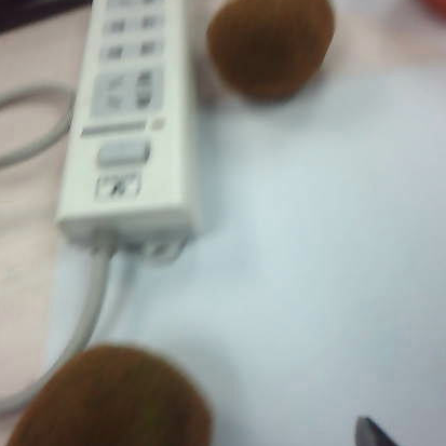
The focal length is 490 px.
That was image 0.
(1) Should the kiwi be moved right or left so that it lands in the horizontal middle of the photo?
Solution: Right
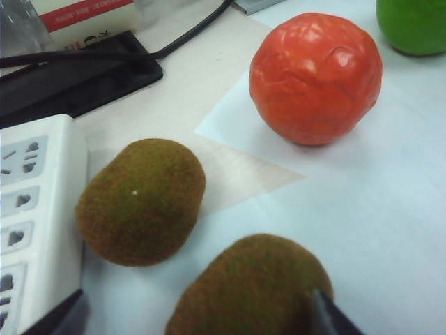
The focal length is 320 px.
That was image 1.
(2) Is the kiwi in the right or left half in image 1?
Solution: Left
